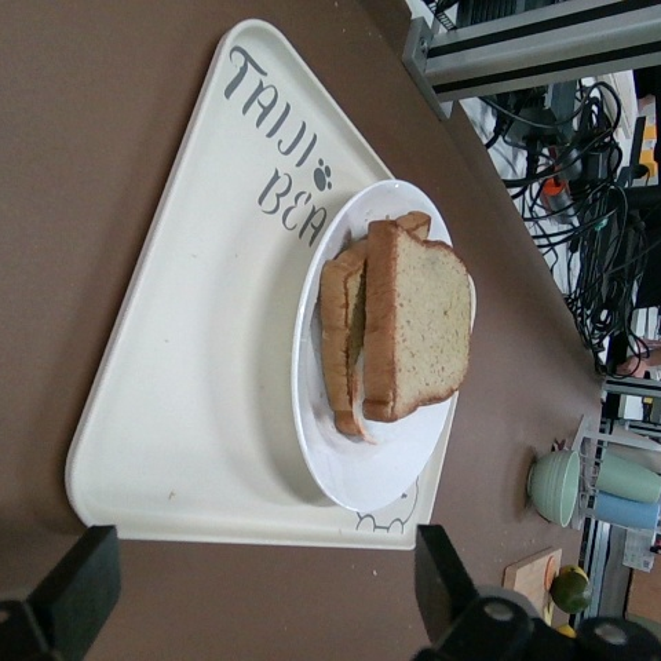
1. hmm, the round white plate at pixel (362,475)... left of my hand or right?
right
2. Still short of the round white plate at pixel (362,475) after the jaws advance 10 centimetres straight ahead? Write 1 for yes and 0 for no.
1
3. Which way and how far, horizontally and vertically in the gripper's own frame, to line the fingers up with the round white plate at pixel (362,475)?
right 2.0 inches, then down 2.0 inches
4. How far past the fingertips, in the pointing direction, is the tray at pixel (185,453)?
around 4.1 inches
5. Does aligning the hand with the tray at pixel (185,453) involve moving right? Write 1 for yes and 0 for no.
0
